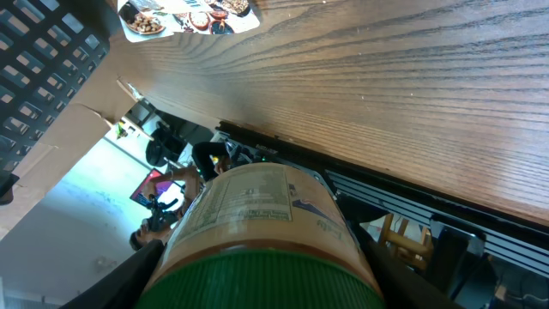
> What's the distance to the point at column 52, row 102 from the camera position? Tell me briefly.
The camera is 36 centimeters from the point at column 52, row 102.
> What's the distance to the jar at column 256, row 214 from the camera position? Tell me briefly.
The camera is 8 centimeters from the jar at column 256, row 214.
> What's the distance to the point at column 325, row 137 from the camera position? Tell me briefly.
The camera is 32 centimeters from the point at column 325, row 137.
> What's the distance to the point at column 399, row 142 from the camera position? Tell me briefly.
The camera is 24 centimeters from the point at column 399, row 142.
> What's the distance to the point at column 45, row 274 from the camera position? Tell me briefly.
The camera is 359 centimeters from the point at column 45, row 274.
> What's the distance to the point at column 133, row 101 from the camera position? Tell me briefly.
The camera is 82 centimeters from the point at column 133, row 101.
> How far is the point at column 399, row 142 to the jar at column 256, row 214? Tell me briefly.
Approximately 20 centimeters.
